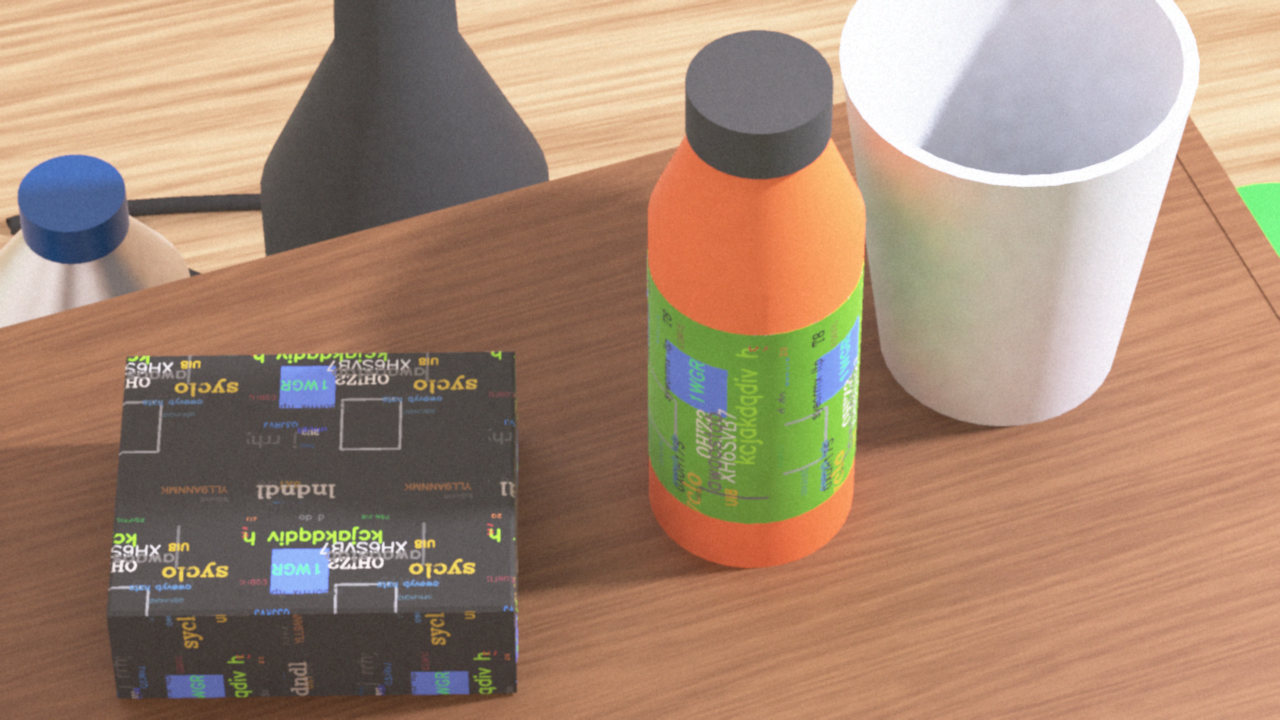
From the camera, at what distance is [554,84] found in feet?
5.06

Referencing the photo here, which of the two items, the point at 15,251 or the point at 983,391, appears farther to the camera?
the point at 15,251

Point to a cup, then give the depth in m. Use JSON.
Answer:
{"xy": [1002, 250], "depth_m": 1.017}

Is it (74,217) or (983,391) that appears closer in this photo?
(983,391)

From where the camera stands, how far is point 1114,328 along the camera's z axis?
3.483ft

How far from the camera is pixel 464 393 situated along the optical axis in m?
1.04

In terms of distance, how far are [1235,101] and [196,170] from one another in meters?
0.33

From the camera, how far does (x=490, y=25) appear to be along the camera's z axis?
5.123 feet

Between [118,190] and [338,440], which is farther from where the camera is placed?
[118,190]

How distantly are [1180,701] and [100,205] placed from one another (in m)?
0.42

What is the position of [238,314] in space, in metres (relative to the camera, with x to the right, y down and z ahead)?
(-0.092, -0.010, 1.095)

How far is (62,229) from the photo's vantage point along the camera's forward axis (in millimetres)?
1316

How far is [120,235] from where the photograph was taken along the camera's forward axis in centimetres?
132.8

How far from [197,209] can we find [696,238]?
54.5 cm

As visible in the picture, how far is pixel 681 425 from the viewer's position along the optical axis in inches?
40.10

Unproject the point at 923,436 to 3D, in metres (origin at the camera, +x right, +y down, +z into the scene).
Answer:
(0.063, 0.017, 1.070)

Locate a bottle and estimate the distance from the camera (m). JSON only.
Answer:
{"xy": [754, 309], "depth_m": 0.983}

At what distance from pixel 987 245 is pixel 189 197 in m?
0.53

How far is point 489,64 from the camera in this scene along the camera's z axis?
1.55 metres
